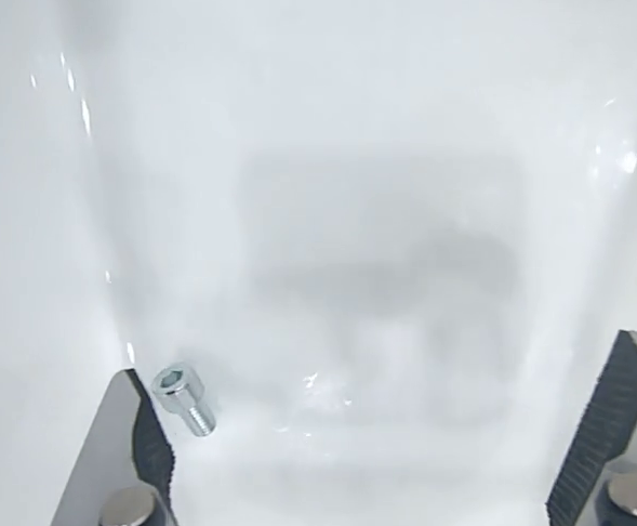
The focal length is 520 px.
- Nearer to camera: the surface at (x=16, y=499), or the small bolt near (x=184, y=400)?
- the small bolt near (x=184, y=400)
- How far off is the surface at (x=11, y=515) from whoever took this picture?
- 18.0 cm
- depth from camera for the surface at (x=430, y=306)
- 14.1 cm
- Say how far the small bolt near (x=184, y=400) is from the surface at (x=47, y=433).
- 4.8 cm
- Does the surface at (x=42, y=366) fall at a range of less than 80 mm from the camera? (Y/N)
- N
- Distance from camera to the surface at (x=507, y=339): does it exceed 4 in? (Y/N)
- Y
